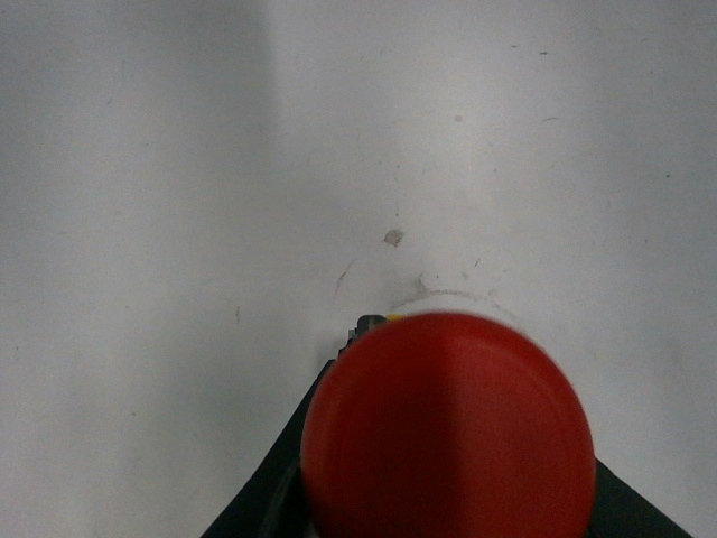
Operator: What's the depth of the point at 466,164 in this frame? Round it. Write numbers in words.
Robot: thirteen centimetres
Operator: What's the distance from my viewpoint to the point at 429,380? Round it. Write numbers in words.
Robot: six centimetres
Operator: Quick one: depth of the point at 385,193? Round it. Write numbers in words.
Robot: thirteen centimetres
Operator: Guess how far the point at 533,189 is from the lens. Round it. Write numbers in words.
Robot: thirteen centimetres
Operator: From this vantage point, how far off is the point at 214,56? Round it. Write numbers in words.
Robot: fourteen centimetres
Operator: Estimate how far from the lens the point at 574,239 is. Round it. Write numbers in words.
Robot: thirteen centimetres
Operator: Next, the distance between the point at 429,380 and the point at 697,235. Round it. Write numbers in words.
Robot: eleven centimetres
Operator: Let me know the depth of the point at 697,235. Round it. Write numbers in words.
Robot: thirteen centimetres
